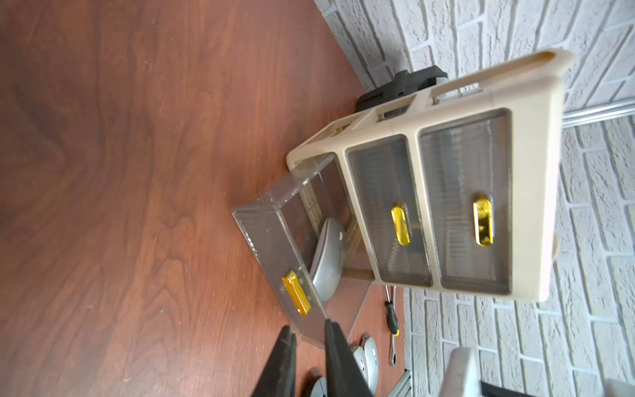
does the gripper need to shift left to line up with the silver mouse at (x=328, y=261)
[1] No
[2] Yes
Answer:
[1]
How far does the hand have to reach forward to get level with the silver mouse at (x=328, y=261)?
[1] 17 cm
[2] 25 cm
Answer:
[1]
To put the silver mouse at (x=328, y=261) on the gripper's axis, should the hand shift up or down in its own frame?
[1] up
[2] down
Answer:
[2]
